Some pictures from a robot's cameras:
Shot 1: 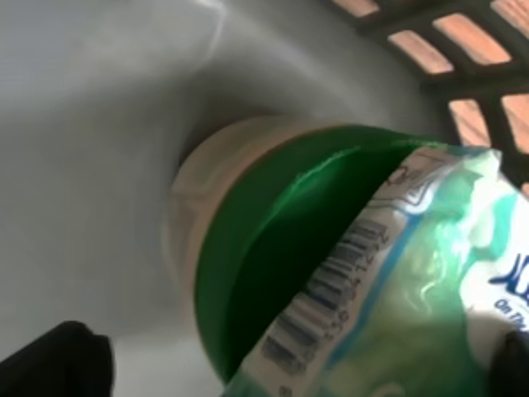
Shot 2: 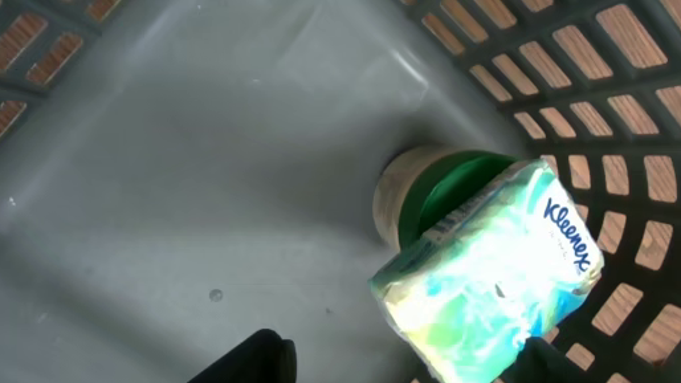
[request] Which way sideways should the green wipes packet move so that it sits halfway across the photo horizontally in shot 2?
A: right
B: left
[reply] B
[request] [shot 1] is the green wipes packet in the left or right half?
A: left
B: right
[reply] B
